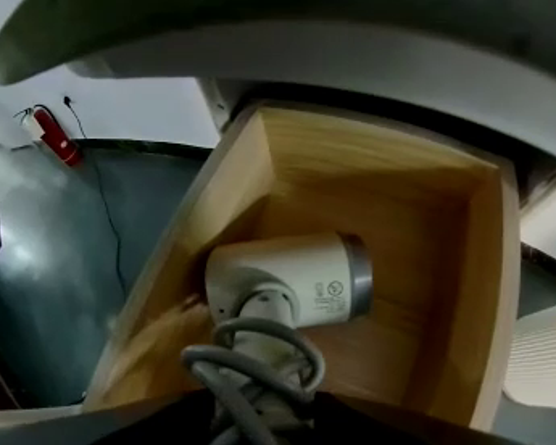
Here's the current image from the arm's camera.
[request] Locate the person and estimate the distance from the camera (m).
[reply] I can't see the person here.
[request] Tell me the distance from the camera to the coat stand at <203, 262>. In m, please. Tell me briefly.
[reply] I can't find the coat stand in this picture.
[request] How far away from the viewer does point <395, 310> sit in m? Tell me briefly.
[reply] I'd estimate 0.207 m.
